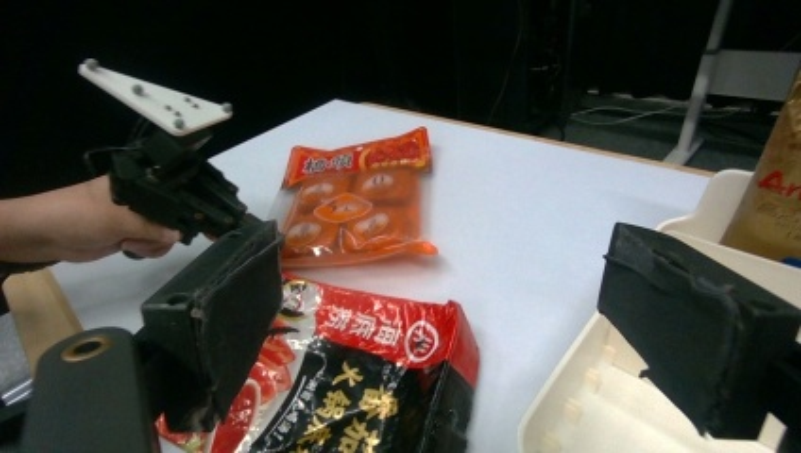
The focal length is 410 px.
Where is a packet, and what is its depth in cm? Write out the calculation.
Pixel: (348, 197)
Edge pixels: (276, 209), (420, 192)
Size in pixels = √((420 - 276)² + (209 - 192)²) = 145 px
Actual size ≈ 16.9 cm
Distance = focal length · actual size / size in pixels = 410 · 16.9 / 145 = 47.8 cm
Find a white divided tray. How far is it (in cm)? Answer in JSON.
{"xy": [599, 410], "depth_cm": 23.7}
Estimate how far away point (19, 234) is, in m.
0.313
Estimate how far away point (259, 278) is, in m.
0.083
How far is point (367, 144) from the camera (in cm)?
55.3
